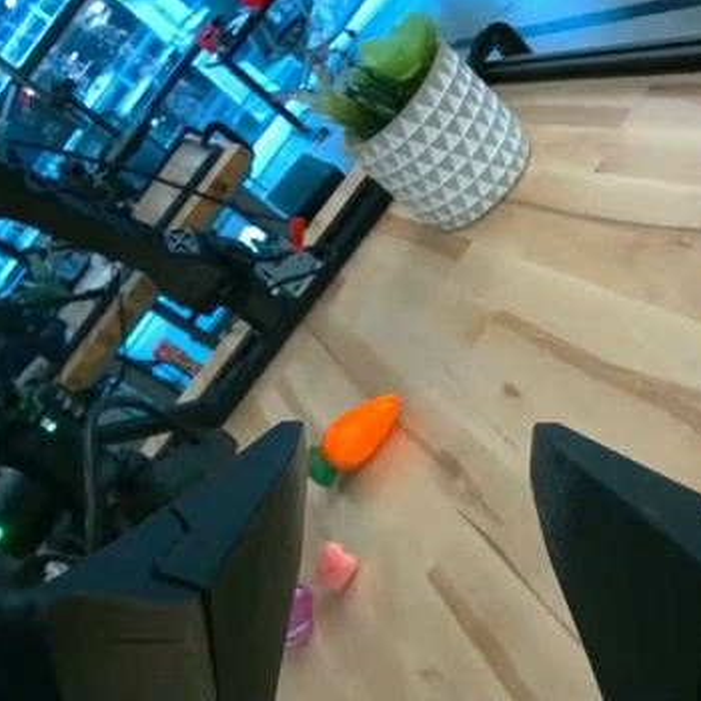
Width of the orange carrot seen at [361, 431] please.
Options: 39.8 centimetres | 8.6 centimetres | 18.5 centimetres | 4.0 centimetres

4.0 centimetres

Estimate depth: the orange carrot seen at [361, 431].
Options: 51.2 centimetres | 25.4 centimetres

51.2 centimetres

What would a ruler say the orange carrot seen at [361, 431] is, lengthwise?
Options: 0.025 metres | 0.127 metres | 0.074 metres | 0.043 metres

0.074 metres

